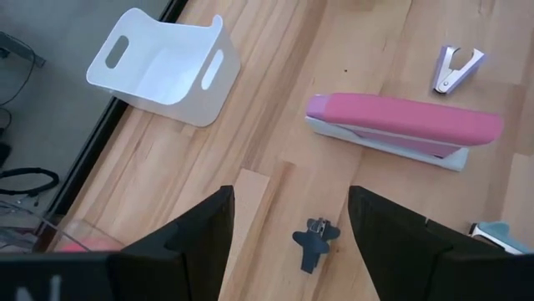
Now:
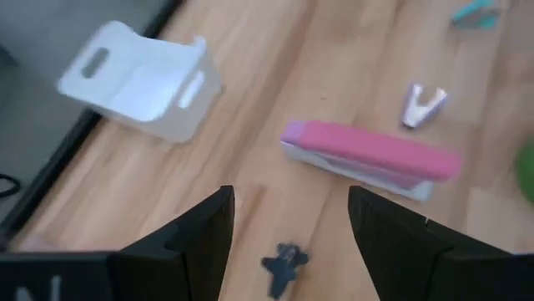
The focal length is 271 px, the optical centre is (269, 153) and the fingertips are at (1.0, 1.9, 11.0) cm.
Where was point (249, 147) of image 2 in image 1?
[274, 125]
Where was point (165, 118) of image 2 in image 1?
[188, 100]
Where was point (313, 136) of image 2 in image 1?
[338, 110]
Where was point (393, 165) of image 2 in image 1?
[425, 134]
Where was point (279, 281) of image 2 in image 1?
[310, 255]
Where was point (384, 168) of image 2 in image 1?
[415, 137]
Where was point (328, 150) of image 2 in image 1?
[354, 123]
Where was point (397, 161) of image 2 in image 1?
[431, 127]
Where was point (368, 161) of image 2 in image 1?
[398, 131]
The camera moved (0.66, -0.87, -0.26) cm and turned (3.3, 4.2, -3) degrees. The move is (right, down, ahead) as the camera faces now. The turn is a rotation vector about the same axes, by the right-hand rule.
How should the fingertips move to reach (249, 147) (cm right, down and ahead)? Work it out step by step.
Same point in image 1: (274, 125)
Lens distortion: small
Without the rotation = (274, 125) rotated by (-3.3, -4.2, 3) degrees = (255, 140)
Parallax in y = 140 − 147 = -7 px, too small to triangulate
Depth by eye ≈ 36.4 cm
Right of the camera = (x − centre x) × depth ÷ focal length = (249 − 269) × 36.4 ÷ 271 = -2.7 cm
Down from the camera = (y − centre y) × depth ÷ focal length = (147 − 153) × 36.4 ÷ 271 = -0.8 cm
From the fingertips = (right, down, depth) − fingertips = (-2.7, -0.8, 36.4) − (1.0, 1.9, 11.0) = (-3.7, -2.7, 25.4) cm
Would closing now pinch that exact spot? no
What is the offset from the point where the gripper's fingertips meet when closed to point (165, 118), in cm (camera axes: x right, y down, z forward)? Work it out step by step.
Same point in image 1: (188, 100)
Lens distortion: small
Without the rotation = (188, 100) rotated by (-3.3, -4.2, 3) degrees = (169, 110)
Parallax in y = 110 − 118 = -8 px, too small to triangulate
Depth by eye ≈ 32.5 cm
Right of the camera = (x − centre x) × depth ÷ focal length = (165 − 269) × 32.5 ÷ 271 = -12.5 cm
Down from the camera = (y − centre y) × depth ÷ focal length = (118 − 153) × 32.5 ÷ 271 = -4.2 cm
From the fingertips = (right, down, depth) − fingertips = (-12.5, -4.2, 32.5) − (1.0, 1.9, 11.0) = (-13.5, -6.1, 21.5) cm
Would closing now pinch that exact spot? no
